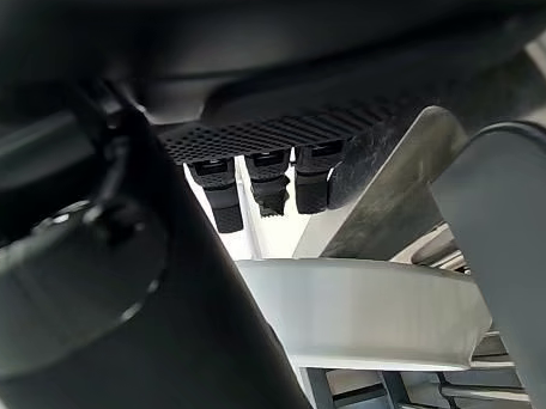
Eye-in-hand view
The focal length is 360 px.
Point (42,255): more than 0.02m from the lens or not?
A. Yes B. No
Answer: A
